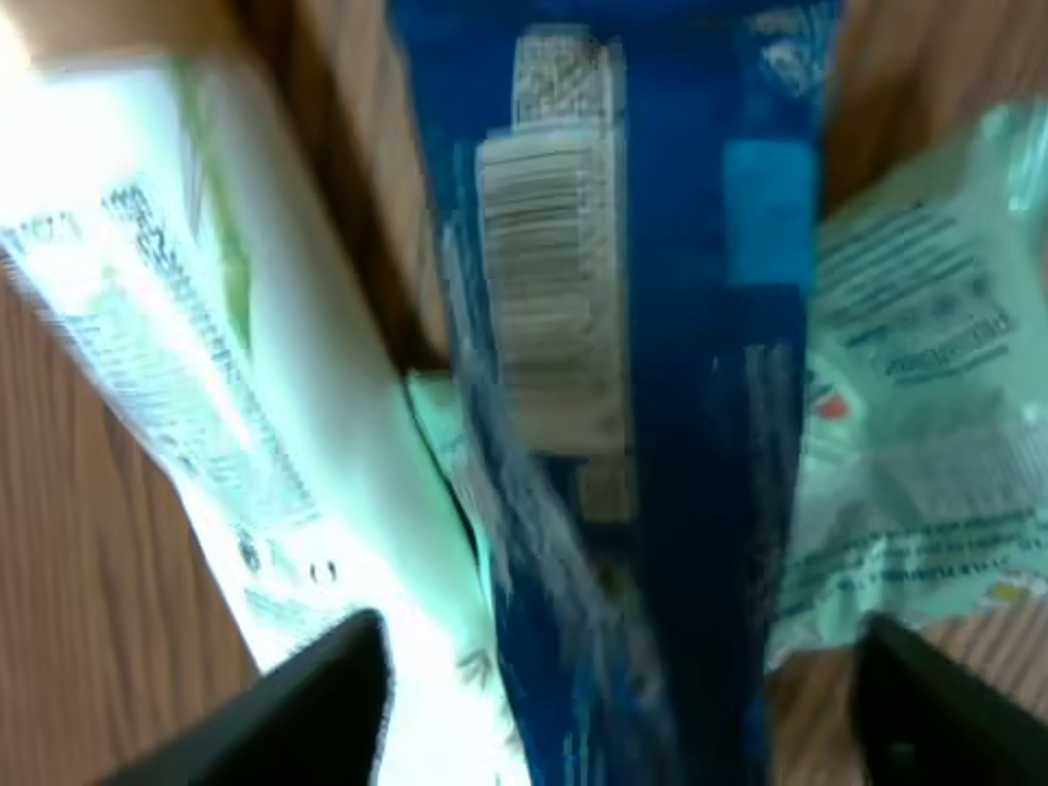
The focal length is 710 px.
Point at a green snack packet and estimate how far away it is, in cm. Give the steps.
Location: (970, 505)
Edges: (888, 175), (962, 615)
Size in the image = √((962 − 888)² + (615 − 175)²) = 446 px
True size ≈ 6.8 cm
Distance = focal length × true size / size in the image = 710 × 6.8 / 446 = 10.8 cm
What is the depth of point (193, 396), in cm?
11.8
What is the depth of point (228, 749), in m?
0.06
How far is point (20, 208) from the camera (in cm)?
10.1
